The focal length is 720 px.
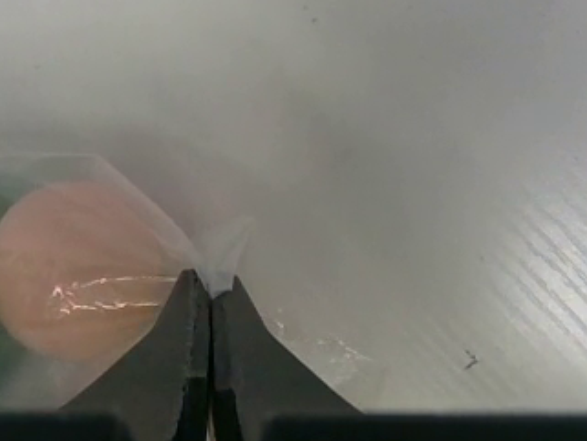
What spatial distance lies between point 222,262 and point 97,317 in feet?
0.187

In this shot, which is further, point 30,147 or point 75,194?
point 30,147

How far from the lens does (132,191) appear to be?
0.684 ft

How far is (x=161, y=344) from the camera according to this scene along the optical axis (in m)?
0.102

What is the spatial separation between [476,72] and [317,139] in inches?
1.83

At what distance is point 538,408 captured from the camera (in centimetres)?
20.0

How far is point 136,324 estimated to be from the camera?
0.537 ft

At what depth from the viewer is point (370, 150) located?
20.4 centimetres

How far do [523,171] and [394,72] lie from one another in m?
0.043

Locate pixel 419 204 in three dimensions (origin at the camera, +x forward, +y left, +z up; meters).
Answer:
(0.202, -0.034, 0.005)

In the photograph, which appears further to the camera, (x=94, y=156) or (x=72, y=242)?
(x=94, y=156)

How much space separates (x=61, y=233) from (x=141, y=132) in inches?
2.34

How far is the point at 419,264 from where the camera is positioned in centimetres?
20.4

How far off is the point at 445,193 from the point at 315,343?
0.057 meters

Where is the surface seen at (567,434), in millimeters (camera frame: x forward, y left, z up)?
(36, -13, -10)

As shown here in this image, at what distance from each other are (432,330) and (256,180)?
6.5 cm

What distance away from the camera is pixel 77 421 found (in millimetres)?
34

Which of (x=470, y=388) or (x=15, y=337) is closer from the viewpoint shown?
(x=15, y=337)

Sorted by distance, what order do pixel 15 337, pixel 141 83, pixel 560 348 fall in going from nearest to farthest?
1. pixel 15 337
2. pixel 560 348
3. pixel 141 83

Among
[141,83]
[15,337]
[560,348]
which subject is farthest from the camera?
[141,83]

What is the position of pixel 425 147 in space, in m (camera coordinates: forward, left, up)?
(0.200, -0.036, 0.020)

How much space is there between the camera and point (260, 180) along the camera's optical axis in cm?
21.2

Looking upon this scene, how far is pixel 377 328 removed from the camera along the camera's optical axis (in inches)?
8.19
